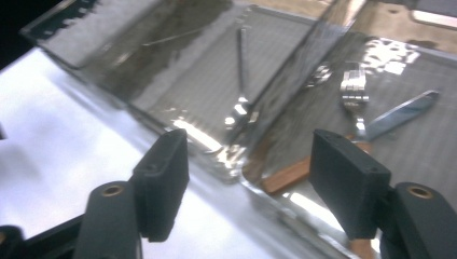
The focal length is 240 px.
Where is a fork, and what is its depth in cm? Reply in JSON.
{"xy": [352, 91], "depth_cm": 25.3}
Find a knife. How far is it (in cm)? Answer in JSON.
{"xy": [291, 175], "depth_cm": 20.6}
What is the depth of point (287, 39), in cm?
31.6
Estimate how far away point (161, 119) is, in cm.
28.4
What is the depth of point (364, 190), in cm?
6.9
